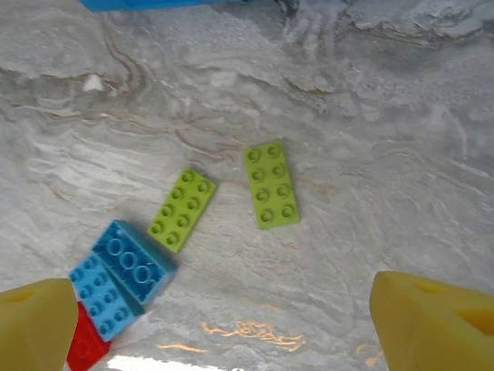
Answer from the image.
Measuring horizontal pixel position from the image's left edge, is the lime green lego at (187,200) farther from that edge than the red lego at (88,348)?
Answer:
yes
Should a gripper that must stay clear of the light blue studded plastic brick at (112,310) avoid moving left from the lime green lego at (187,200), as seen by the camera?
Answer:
yes
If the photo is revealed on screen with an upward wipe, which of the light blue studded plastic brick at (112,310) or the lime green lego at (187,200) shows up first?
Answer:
the light blue studded plastic brick
